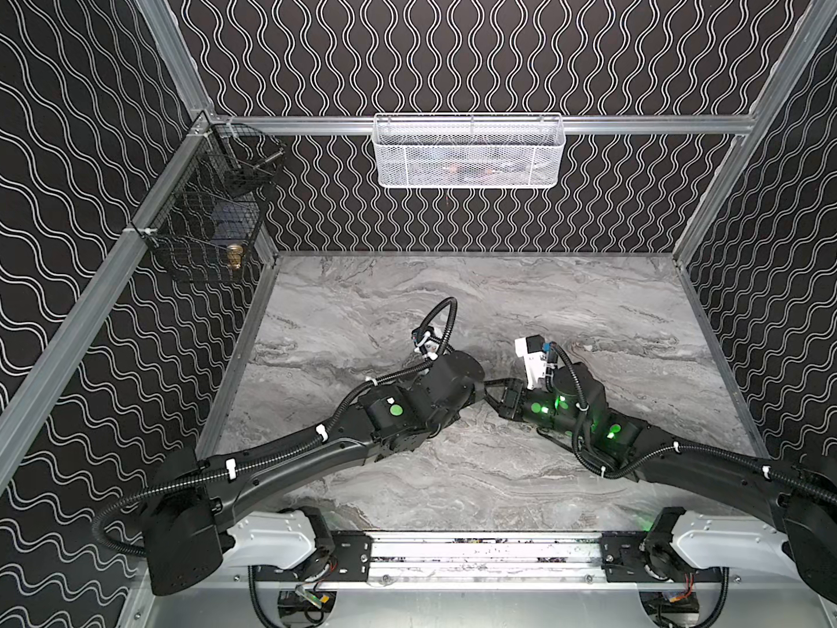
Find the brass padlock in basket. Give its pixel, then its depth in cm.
(234, 251), 82.0 cm
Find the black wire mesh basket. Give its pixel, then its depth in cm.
(206, 226), 94.8 cm
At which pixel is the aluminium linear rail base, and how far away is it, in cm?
(430, 561), 77.0 cm
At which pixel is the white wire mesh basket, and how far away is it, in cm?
(505, 155), 96.2 cm
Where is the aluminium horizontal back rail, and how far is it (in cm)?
(219, 125), 92.6 cm
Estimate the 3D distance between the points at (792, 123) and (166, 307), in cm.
126.9
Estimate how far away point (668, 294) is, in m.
1.144
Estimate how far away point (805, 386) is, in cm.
81.1
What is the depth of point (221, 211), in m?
0.911
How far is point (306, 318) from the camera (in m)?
1.084
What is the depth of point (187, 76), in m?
0.846
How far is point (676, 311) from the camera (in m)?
1.106
